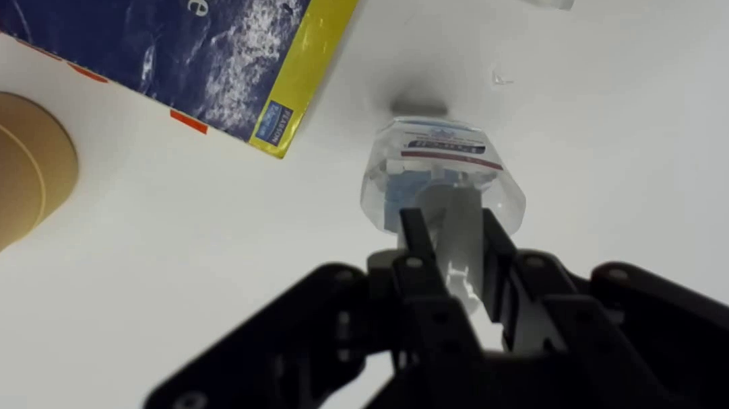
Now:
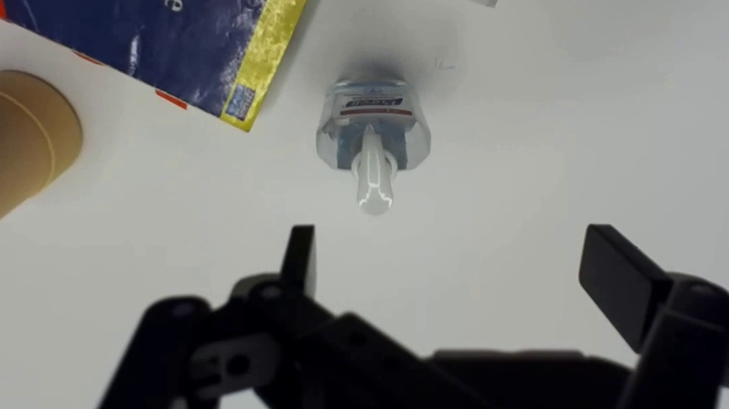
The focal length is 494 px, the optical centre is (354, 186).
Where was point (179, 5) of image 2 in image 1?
[204, 9]
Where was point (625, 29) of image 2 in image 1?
[708, 38]
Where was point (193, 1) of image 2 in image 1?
[222, 3]
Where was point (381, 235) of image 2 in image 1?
hidden
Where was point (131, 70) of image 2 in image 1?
[143, 87]
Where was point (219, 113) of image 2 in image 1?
[248, 136]
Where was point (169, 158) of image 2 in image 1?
[181, 192]
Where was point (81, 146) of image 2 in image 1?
[77, 179]
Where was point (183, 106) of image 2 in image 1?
[203, 129]
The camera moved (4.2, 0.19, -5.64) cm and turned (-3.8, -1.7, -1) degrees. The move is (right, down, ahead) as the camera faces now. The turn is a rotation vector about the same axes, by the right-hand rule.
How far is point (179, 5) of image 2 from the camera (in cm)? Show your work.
Match in image 1: (204, 9)
Lens distortion: small
Corrected for the turn = (204, 9) rotated by (3.8, 1.7, 1) degrees = (220, -30)
Parallax in x = 220 − 179 = 41 px
Pixels from centre = 220 − 354 = -134 px
Depth = (focal length × move right − pixels from centre × move ahead) / parallax = (494 × 4.2 − (-134) × (-5.64)) / 41 = (2074.8 − 755.76) / 41 = 1319.04 / 41 = 32.2 cm
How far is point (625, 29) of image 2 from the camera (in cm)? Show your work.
Match in image 1: (708, 38)
Lens distortion: small
Corrected for the turn = (708, 38) rotated by (3.8, 1.7, 1) degrees = (742, 4)
Parallax in x = 742 − 625 = 117 px
Pixels from centre = 742 − 354 = 388 px
Depth = (focal length × move right − pixels from centre × move ahead) / parallax = (494 × 4.2 − 388 × (-5.64)) / 117 = (2074.8 − (-2188.32)) / 117 = 4263.12 / 117 = 36.4 cm
